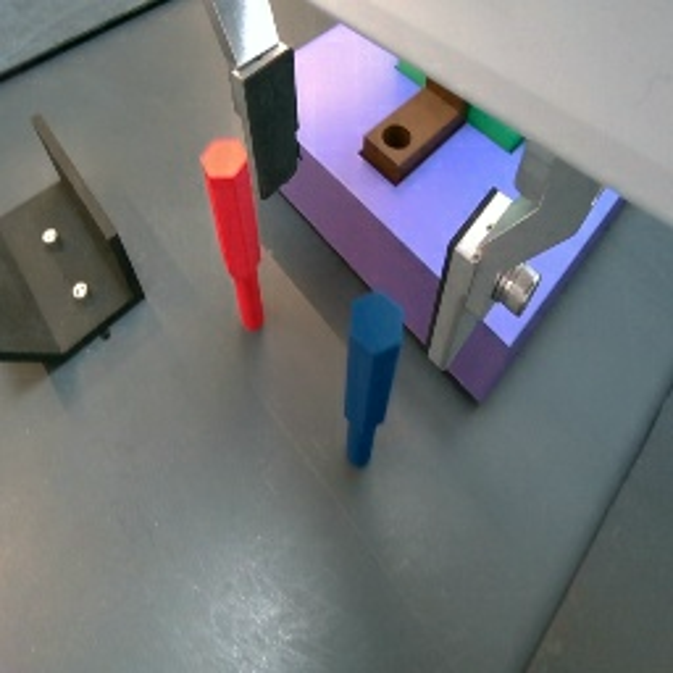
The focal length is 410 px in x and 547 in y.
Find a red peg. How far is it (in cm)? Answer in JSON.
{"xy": [224, 161], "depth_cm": 19.4}
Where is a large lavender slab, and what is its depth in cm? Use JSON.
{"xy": [395, 240], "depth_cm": 24.0}
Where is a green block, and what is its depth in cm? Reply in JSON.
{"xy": [500, 135], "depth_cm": 27.0}
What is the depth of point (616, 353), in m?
0.27
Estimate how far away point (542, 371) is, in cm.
26.4
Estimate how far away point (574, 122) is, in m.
0.06
